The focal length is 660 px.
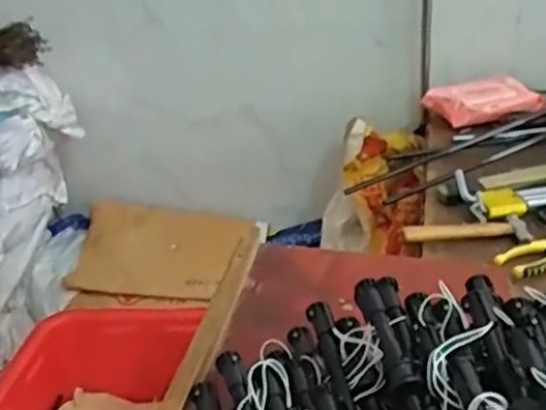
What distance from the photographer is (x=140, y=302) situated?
1.340 m

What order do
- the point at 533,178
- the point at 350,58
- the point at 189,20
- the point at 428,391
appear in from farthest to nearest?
the point at 350,58 → the point at 189,20 → the point at 533,178 → the point at 428,391

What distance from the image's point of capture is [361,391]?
20.73 inches

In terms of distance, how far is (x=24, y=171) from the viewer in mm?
1302

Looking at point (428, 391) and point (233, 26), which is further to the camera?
point (233, 26)

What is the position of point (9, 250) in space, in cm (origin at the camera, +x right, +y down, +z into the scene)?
(-50.7, 8.7, 128.5)

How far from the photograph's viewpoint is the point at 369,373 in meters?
0.530

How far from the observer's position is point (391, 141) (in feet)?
4.110

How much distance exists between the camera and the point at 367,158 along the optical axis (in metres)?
1.221

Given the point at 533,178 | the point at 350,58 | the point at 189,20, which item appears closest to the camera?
the point at 533,178

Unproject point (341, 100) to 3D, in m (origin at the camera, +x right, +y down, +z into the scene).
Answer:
(0.156, -0.236, 1.491)

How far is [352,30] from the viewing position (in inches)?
54.52

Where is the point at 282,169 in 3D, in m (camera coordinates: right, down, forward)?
(0.024, -0.087, 1.604)

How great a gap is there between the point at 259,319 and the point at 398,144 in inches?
26.10

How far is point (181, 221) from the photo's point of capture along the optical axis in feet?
5.127

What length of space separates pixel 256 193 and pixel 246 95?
0.283m

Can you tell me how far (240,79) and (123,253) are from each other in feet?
1.559

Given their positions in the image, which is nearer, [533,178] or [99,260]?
[533,178]

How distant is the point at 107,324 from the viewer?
130.2 centimetres

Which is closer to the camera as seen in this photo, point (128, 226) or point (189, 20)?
point (189, 20)

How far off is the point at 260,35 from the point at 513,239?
722 mm

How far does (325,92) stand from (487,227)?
73.0 centimetres

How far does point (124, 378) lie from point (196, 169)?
1.685 feet
